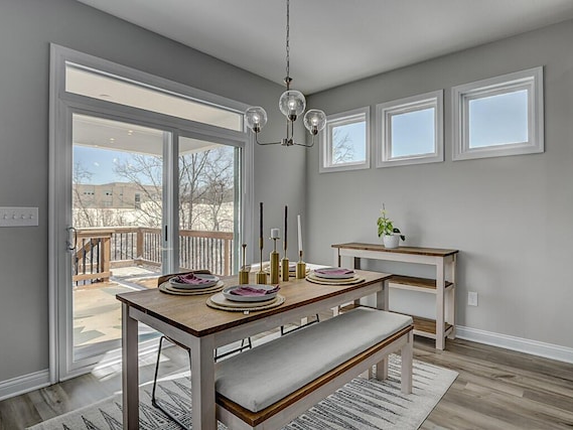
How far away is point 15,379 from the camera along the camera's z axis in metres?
2.33

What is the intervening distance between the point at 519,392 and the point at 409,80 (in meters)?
3.02

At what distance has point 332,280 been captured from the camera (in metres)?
2.20

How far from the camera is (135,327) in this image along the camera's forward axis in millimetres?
1870

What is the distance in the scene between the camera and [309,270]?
2569 mm

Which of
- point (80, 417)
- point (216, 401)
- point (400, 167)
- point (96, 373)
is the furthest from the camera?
point (400, 167)

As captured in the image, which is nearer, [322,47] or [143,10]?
[143,10]

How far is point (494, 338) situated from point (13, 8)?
15.2 ft

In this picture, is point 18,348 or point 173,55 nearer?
point 18,348

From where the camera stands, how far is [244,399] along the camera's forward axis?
1373mm

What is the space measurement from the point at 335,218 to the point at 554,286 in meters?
2.25

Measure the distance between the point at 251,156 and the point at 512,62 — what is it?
2659 mm

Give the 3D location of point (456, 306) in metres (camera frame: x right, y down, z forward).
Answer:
(1.69, 0.91, 3.49)

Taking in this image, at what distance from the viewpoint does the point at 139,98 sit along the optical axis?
3.03 metres

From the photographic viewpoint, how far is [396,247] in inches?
142

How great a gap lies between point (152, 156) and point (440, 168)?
9.30ft

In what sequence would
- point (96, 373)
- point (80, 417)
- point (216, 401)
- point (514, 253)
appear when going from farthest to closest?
point (514, 253)
point (96, 373)
point (80, 417)
point (216, 401)

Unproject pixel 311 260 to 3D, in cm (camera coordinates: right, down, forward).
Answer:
(34, 61, 468)

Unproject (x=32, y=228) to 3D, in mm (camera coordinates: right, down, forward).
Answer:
(-1769, 91, 2401)

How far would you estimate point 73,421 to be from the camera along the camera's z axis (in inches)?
79.9

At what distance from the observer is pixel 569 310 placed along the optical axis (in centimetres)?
293

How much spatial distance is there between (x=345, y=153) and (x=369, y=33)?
158 cm

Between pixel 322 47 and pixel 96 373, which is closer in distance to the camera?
pixel 96 373
